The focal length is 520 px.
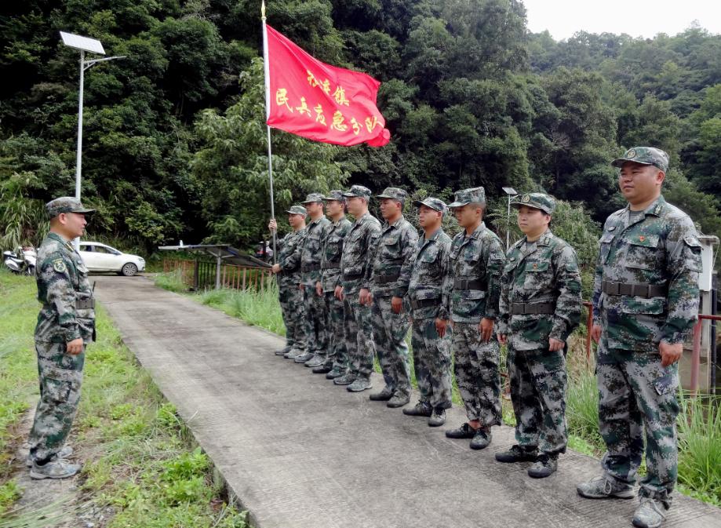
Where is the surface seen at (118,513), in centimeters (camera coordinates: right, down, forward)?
(-124, 128, 264)

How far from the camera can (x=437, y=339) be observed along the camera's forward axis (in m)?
3.83

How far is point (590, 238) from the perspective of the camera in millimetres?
22188

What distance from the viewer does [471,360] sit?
3.47 m

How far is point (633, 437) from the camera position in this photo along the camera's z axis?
2695mm

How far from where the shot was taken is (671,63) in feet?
160

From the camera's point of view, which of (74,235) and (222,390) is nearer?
(74,235)

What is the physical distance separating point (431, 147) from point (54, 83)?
1905cm

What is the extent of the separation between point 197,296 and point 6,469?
924 cm

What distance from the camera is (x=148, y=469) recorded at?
3.11 metres

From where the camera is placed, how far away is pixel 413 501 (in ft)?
8.85

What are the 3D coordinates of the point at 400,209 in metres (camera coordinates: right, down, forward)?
(0.35, -0.48, 4.55)

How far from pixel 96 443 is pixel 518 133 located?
32.0m

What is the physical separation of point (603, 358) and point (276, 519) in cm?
185

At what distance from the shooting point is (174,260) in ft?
61.7

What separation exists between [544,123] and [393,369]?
114 feet

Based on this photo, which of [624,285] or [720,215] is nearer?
[624,285]

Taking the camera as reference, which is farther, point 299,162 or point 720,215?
point 720,215

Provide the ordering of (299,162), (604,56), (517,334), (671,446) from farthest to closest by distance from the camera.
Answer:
(604,56) → (299,162) → (517,334) → (671,446)

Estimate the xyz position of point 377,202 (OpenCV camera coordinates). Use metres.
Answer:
(0.90, -3.23, 26.94)

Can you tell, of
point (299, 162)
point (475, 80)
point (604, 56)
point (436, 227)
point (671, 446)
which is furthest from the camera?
point (604, 56)

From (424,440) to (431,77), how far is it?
31.2 meters

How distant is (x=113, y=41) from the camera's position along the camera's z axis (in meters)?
22.0
